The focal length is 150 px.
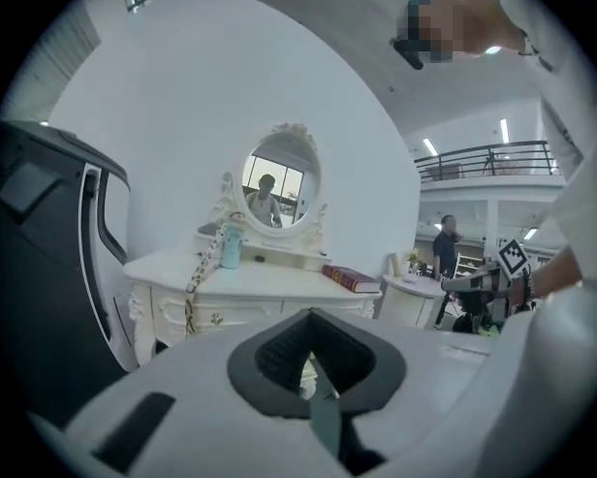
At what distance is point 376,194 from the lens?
1.120m

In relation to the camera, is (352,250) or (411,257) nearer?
(352,250)

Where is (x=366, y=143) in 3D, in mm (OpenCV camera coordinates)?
(564, -815, 1027)

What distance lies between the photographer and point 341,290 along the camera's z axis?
55.8 cm

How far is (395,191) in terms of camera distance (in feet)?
4.053

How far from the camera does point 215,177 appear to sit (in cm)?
66.1

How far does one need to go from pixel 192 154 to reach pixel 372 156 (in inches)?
50.65

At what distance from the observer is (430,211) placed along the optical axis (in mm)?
3680

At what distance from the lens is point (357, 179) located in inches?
39.97

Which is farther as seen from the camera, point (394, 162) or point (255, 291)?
point (394, 162)

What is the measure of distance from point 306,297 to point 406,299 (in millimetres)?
875

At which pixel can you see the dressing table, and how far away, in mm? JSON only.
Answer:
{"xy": [254, 285], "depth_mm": 439}

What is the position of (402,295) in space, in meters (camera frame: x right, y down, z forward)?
(0.759, 0.416, 0.885)

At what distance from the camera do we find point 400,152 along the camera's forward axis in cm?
124.3

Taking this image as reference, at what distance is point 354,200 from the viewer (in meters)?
1.022

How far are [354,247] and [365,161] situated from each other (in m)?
0.713

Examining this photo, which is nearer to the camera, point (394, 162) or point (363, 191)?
point (363, 191)

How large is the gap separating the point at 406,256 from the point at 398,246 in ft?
0.621
